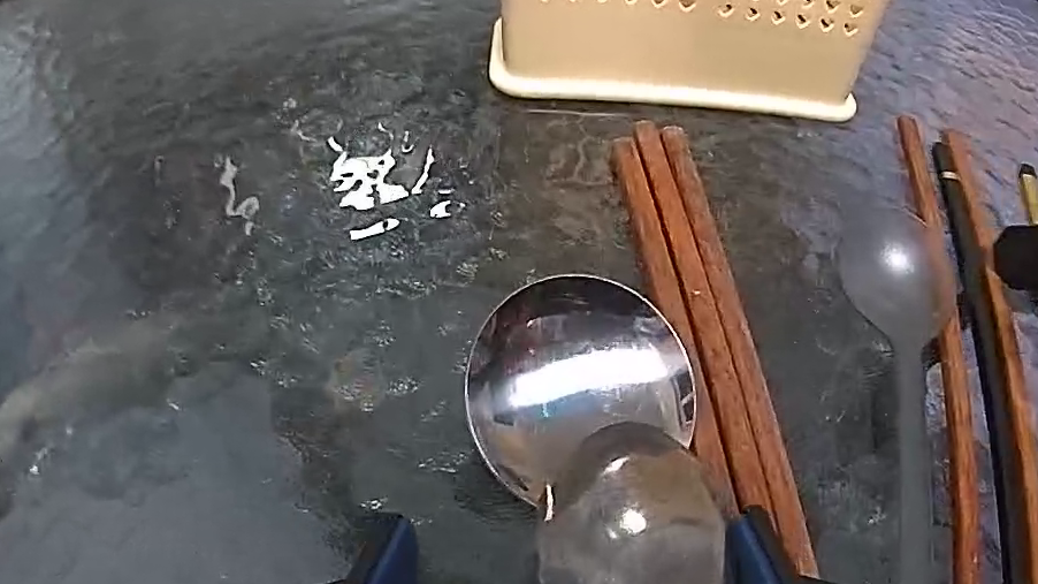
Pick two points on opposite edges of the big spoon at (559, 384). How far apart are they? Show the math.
Real size ≈ 4.4 cm
Edges: (467, 421), (678, 337)
Size in pixels = √((678 − 467)² + (421 − 337)²) = 227 px
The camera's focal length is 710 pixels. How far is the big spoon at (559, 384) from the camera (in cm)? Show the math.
Depth = focal length × real size / size in pixels = 710 × 4.4 / 227 = 13.8 cm
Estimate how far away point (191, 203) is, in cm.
18.9
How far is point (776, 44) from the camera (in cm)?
21.6
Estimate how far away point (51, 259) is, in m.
0.170
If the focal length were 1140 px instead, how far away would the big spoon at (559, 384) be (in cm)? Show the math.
Depth = focal length × real size / size in pixels = 1140 × 4.4 / 227 = 22.1 cm
